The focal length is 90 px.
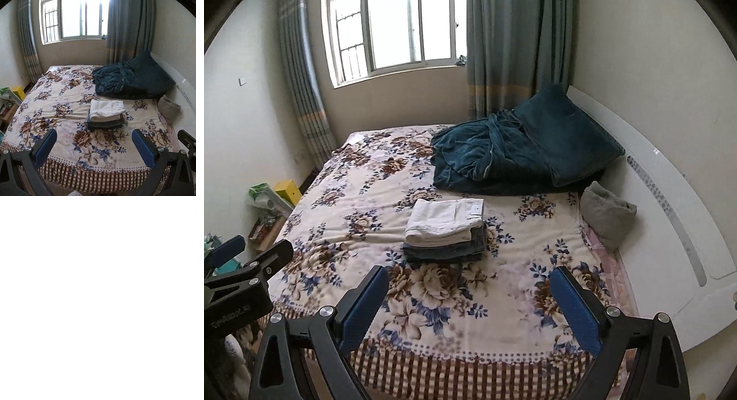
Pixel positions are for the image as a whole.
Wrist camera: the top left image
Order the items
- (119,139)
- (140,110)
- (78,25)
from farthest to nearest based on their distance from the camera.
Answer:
(78,25) > (140,110) > (119,139)

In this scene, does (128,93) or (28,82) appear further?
(28,82)

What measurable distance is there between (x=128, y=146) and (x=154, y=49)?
1652mm

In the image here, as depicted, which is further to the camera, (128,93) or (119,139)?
(128,93)

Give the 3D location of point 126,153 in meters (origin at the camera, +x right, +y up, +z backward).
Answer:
(0.220, -0.415, -0.584)

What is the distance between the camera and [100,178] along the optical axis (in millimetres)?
437

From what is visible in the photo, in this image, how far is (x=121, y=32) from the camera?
4.287 ft

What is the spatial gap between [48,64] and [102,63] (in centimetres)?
123.1

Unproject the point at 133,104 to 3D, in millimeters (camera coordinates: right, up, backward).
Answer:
(394, -74, -968)

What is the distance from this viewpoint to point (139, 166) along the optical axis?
1.624 feet

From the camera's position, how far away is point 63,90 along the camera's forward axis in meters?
1.089

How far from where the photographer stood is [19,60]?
142.9 centimetres

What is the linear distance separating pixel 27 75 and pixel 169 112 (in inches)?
112.48

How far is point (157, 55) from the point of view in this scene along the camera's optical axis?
1213 millimetres

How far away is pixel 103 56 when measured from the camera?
1700 millimetres

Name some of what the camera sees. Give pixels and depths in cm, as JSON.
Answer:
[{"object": "flowered bedspread", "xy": [56, 108], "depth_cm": 86.6}, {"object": "crumpled dark teal blanket", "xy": [132, 79], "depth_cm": 103.9}]

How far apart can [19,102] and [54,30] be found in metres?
1.691

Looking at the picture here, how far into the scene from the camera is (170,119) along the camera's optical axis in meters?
0.769
